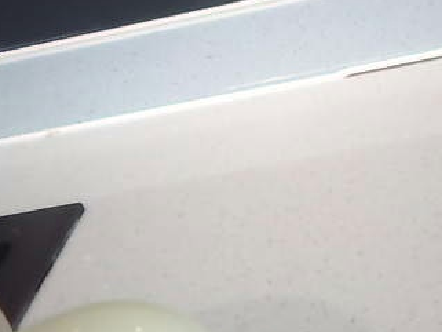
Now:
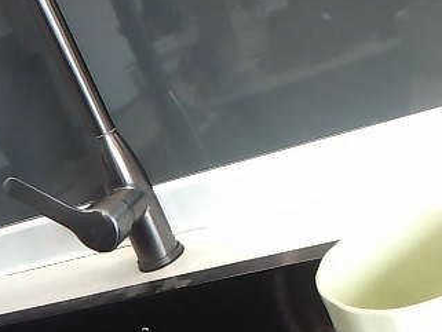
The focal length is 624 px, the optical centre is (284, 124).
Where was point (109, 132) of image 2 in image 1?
out of view
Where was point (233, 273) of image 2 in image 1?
out of view
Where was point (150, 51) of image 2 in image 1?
out of view
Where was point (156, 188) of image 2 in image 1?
out of view
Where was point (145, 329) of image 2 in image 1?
out of view
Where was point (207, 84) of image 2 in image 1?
out of view
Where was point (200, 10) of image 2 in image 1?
out of view
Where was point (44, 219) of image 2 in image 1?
out of view
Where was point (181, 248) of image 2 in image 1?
out of view
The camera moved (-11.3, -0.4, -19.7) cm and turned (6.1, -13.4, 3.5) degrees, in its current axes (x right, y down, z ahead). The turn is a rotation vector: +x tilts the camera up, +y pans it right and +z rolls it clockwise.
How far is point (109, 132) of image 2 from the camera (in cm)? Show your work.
Match in image 1: out of view, so can't triangulate
Estimated depth ≈ 60.4 cm
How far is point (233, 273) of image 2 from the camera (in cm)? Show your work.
Match in image 1: out of view, so can't triangulate
Estimated depth ≈ 53.5 cm
